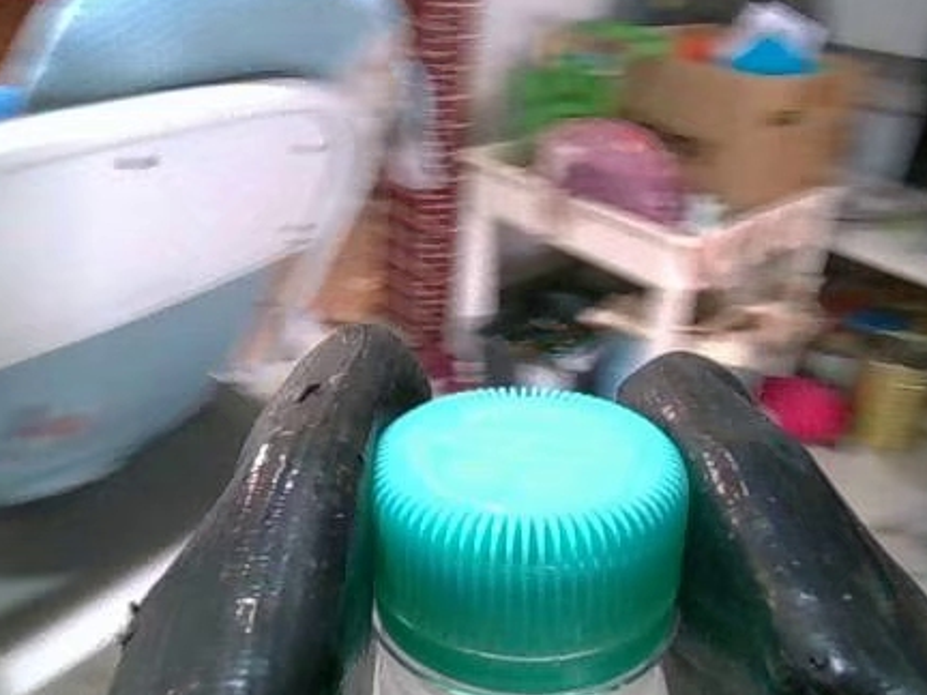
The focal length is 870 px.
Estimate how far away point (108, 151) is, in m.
0.47
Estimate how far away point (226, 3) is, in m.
0.52
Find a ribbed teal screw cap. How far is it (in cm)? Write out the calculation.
Pixel: (531, 507)
Edges: (378, 541), (683, 541)
Span in the image = 683 - 378 = 305 px
Real span ≈ 2.5 cm
Depth = focal length * real span / span in the image = 870 * 2.5 / 305 = 7.1 cm
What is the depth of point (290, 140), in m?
0.59
